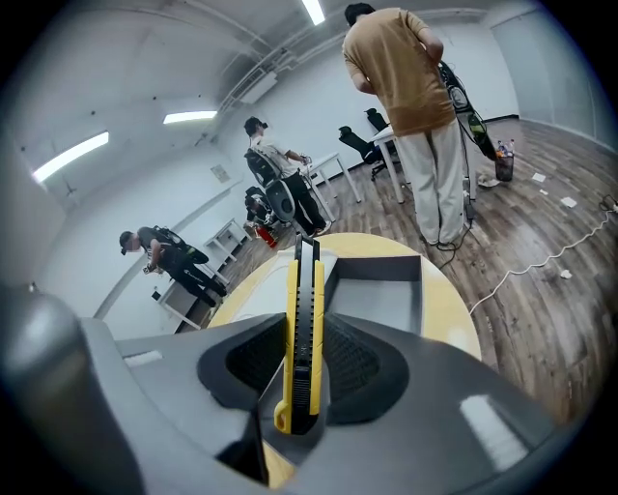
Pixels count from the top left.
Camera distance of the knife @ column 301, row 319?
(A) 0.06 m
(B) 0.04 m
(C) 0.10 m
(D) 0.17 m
(C)
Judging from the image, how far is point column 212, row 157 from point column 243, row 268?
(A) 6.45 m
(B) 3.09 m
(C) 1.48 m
(B)
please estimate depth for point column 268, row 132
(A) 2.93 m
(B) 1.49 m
(A)
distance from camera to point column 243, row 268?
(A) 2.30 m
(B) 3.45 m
(A)
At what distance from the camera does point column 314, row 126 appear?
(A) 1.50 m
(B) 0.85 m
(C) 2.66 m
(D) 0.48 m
(C)
